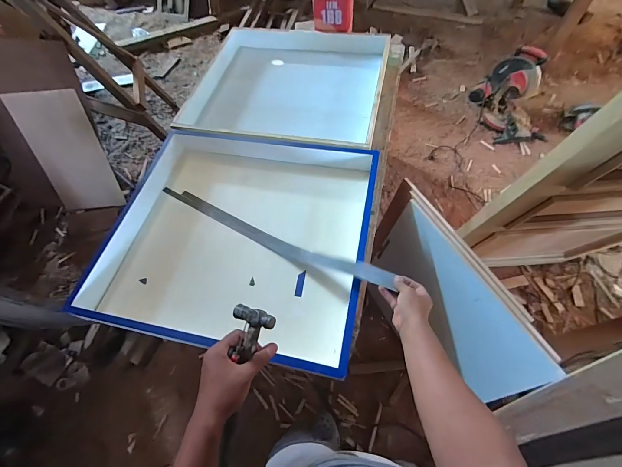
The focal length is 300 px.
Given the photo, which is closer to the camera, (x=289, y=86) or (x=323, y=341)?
(x=323, y=341)

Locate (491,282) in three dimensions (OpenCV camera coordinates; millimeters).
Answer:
(605, 163, 1008)

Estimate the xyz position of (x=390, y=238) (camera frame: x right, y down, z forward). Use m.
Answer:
(0.361, 0.025, 1.372)

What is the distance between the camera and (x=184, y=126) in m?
1.192

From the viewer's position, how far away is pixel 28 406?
57.05 inches

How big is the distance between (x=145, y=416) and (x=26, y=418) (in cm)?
54.1

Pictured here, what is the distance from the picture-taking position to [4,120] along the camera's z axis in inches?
69.15

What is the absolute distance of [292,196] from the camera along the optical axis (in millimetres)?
1107

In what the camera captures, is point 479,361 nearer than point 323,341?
No

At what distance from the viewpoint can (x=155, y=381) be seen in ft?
5.060

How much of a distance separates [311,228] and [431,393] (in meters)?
0.662

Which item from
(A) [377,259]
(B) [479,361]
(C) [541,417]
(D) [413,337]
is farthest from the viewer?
(A) [377,259]

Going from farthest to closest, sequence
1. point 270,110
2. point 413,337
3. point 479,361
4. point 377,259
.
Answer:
point 377,259 > point 270,110 > point 479,361 > point 413,337

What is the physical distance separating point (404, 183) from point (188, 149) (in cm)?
88.2

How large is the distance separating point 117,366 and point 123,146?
1.673 meters

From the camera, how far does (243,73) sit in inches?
57.03

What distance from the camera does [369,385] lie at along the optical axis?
1.409m

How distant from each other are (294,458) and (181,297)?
0.533 m

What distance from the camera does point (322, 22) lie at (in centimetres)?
141.7

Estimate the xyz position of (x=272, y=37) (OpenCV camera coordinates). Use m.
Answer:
(-0.192, -0.967, 1.487)

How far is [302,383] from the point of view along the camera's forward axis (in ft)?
4.718

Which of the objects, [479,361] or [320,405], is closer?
[479,361]

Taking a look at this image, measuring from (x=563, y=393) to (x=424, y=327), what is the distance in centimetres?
48.1
